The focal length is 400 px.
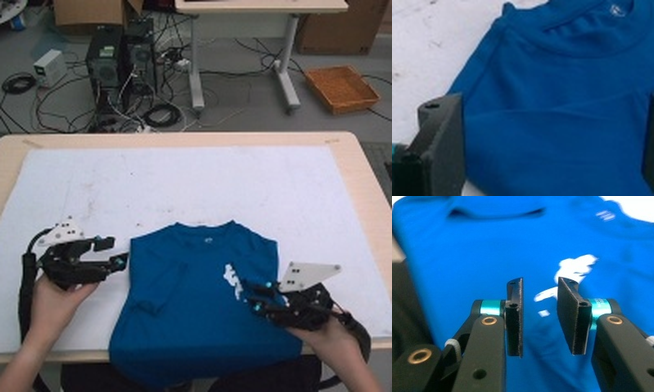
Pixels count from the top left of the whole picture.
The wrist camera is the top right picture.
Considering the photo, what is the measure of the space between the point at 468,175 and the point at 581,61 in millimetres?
102

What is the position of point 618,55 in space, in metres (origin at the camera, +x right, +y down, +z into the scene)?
(0.057, -0.025, 0.242)

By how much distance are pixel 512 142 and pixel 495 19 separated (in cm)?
10.4

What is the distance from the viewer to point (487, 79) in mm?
206

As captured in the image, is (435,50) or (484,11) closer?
(435,50)

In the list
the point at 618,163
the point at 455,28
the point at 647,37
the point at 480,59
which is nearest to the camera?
the point at 618,163

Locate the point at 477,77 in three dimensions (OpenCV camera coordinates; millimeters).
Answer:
(-24, -10, 206)

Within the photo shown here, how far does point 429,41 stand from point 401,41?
1.5 centimetres

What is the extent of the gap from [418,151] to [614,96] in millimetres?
157

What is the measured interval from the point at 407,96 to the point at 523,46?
7.0 cm

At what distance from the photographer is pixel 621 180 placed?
0.585 ft

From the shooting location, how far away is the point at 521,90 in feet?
0.669

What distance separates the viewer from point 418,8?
24.6 cm

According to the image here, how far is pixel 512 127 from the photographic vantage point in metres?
0.180

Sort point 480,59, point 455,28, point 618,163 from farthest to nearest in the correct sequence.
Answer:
point 455,28
point 480,59
point 618,163

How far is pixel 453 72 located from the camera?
0.212 metres

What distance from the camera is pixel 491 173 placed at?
16.4 centimetres

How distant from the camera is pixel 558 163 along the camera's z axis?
6.87 inches

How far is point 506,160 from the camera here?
0.168m

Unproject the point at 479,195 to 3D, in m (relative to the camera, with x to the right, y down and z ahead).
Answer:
(-0.018, 0.040, 0.163)

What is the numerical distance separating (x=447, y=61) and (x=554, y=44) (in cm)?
6.2

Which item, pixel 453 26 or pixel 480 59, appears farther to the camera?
pixel 453 26

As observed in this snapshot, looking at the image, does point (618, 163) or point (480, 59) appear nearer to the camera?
point (618, 163)
